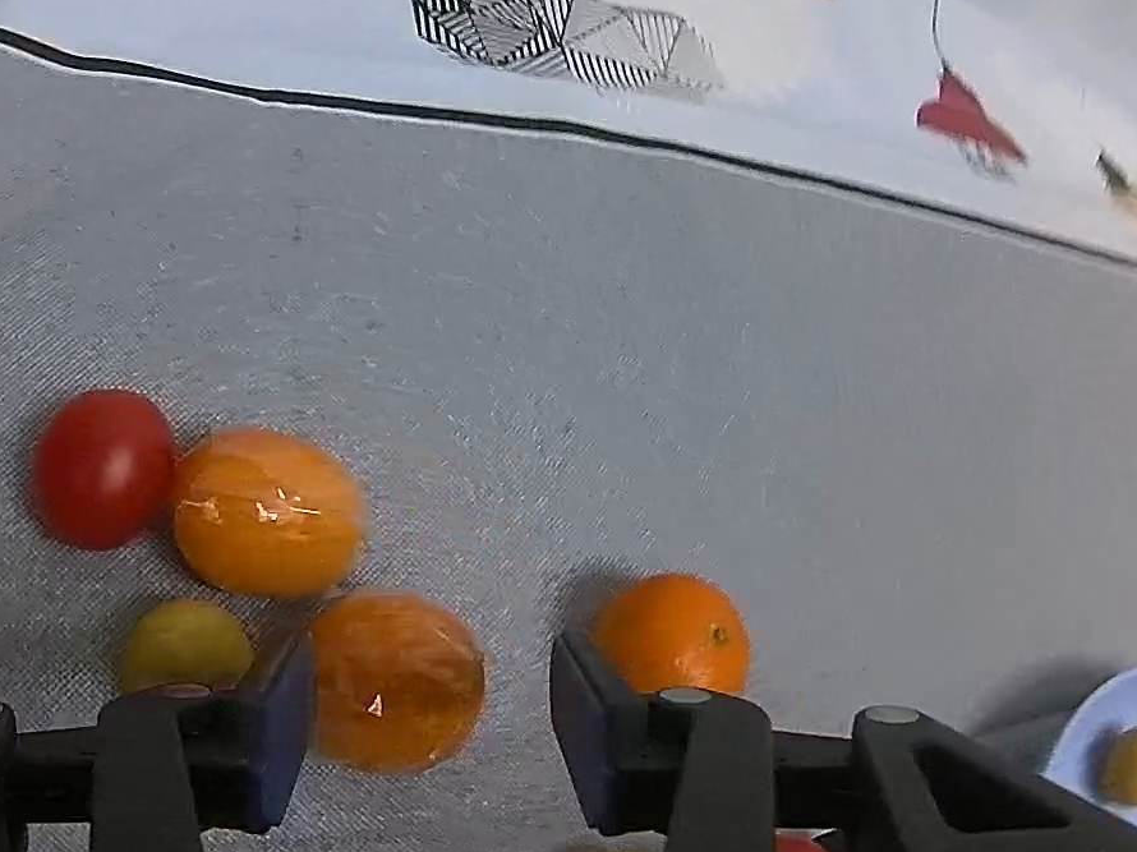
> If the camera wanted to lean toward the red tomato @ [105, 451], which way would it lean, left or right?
left
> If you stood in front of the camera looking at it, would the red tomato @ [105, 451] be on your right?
yes
